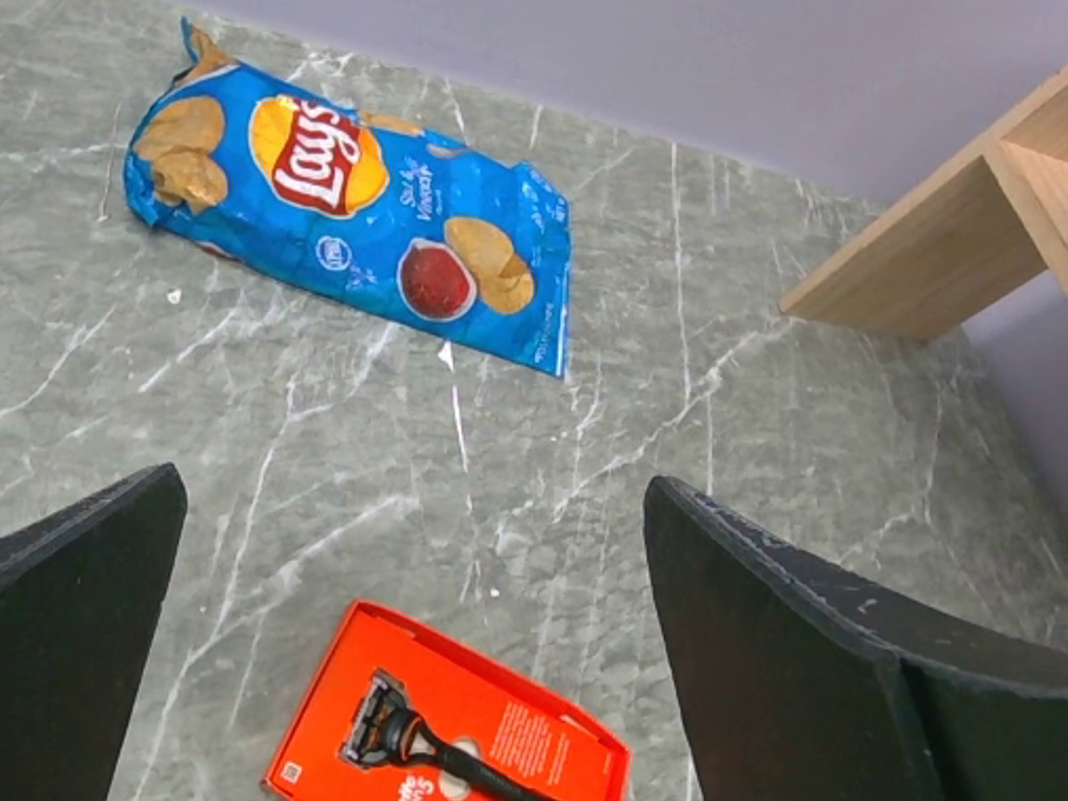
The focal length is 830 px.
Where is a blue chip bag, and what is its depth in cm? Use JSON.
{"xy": [367, 209], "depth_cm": 53.9}
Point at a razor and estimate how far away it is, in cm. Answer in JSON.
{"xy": [390, 734], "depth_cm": 39.9}
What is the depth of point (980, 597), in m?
0.644
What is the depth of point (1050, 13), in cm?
72.2
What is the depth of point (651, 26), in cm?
69.4
